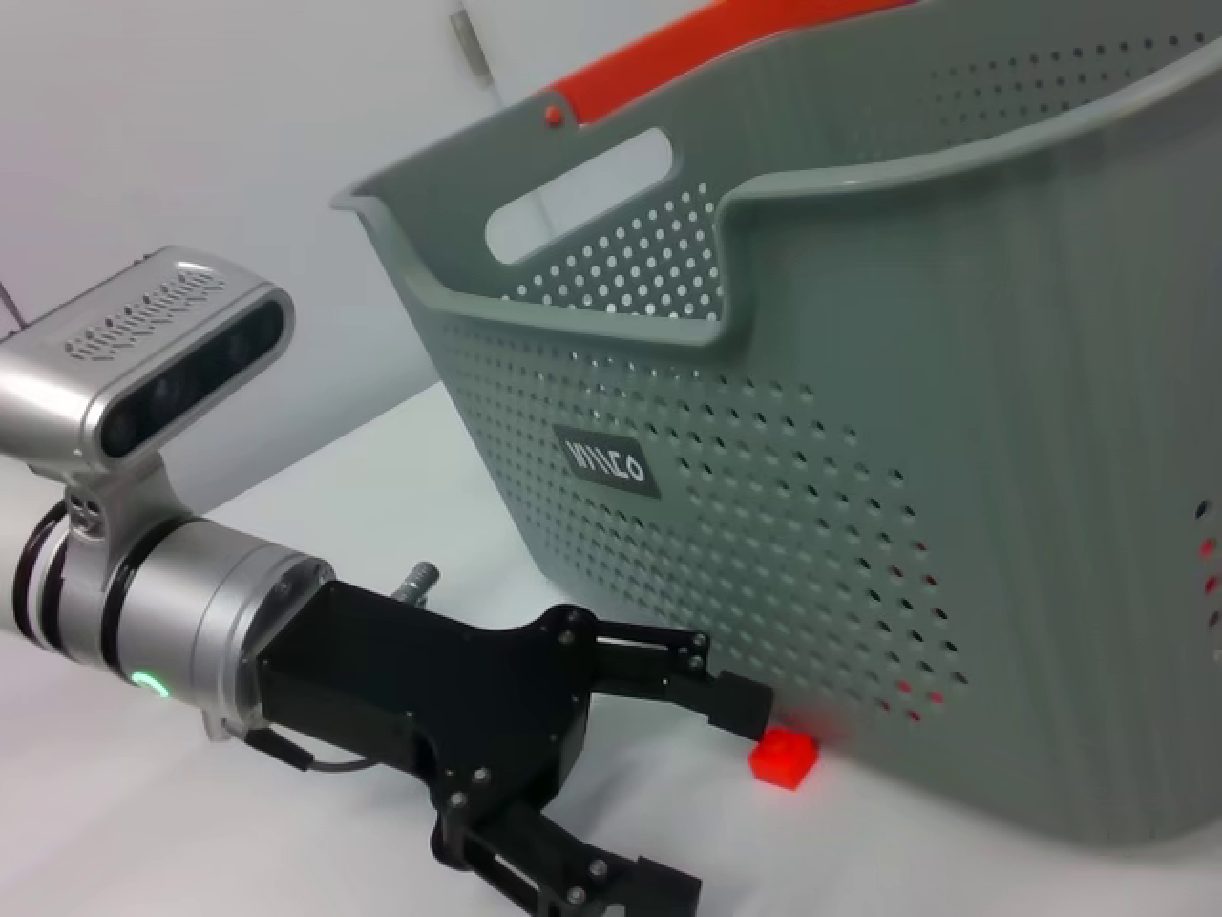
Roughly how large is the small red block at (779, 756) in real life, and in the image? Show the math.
True size ≈ 1.9 cm
Edge pixels: (755, 749), (812, 766)
Size in pixels = √((812 - 755)² + (766 - 749)²) = 59 px
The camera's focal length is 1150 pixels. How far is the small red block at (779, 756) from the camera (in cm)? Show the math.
Distance from the camera = focal length · true size / size in pixels = 1150 · 1.9 / 59 = 37.0 cm
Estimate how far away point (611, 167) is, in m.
0.881
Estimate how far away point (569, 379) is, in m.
0.360
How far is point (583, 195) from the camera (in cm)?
89.3
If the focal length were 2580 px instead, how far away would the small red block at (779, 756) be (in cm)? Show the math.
Distance from the camera = focal length · true size / size in pixels = 2580 · 1.9 / 59 = 83.1 cm
